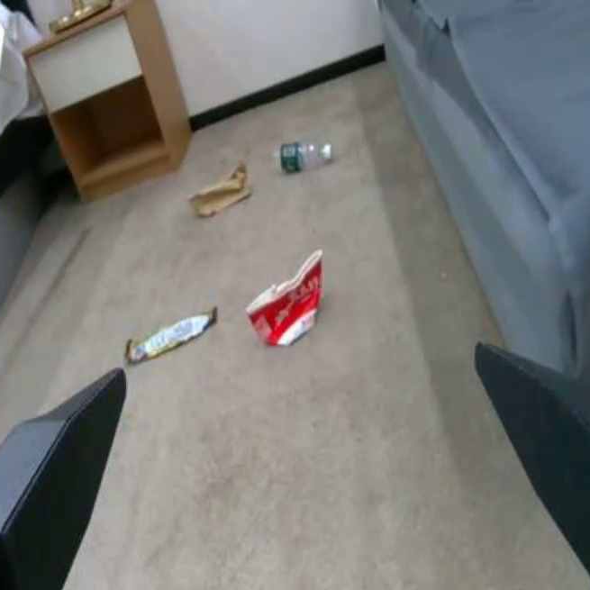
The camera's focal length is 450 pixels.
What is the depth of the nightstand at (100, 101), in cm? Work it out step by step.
Physical size ≈ 47.7 cm
Opposite edges: (49, 120), (175, 74)
Apparent size = √((175 - 49)² + (120 - 74)²) = 134 px
Distance = focal length · physical size / apparent size = 450 · 47.7 / 134 = 160.2 cm
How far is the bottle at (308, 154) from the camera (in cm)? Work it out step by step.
Physical size ≈ 15.4 cm
Opposite edges: (278, 159), (331, 152)
Apparent size = √((331 - 278)² + (159 - 152)²) = 53 px
Distance = focal length · physical size / apparent size = 450 · 15.4 / 53 = 130.8 cm
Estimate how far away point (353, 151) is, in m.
1.278
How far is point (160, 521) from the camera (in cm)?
65.2
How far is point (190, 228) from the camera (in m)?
1.277
